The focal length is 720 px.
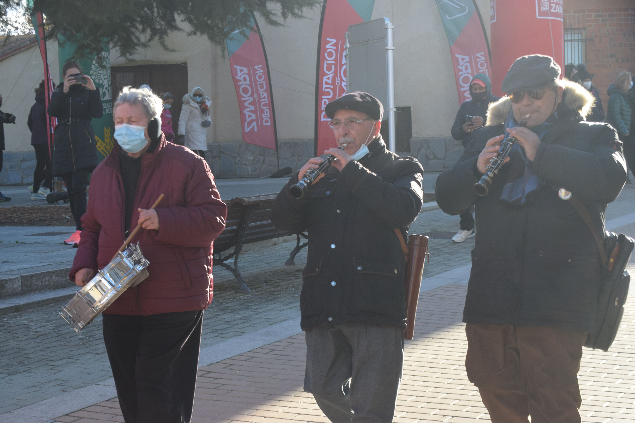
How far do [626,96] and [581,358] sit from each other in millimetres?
11691

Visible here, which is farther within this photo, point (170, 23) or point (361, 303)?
point (170, 23)

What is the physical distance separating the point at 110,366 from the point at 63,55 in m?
8.50

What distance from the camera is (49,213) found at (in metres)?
12.1

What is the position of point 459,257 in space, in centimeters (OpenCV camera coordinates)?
(172, 56, 868)

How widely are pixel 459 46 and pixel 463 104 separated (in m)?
8.61

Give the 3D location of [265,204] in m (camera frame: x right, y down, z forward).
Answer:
(-0.55, -0.07, 7.58)

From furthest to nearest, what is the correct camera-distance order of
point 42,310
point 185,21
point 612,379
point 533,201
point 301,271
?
point 185,21, point 301,271, point 42,310, point 612,379, point 533,201

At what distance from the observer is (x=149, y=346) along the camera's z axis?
325 centimetres

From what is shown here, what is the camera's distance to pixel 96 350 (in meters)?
5.35

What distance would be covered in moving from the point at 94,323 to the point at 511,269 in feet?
14.1

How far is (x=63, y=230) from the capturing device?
1009 cm

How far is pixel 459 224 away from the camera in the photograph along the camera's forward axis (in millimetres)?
10914

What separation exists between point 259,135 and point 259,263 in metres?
9.41

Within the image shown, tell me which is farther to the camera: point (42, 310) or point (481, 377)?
point (42, 310)

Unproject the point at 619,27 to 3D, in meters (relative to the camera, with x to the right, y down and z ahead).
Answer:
(8.25, -5.02, 19.53)

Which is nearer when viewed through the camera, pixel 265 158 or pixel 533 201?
pixel 533 201

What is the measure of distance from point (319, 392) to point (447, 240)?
7045 millimetres

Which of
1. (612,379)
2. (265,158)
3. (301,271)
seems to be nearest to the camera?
(612,379)

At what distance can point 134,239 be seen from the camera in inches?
127

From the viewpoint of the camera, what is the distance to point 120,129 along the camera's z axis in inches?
128

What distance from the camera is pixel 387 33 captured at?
10.3 m

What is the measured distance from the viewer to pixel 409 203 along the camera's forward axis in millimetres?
3070
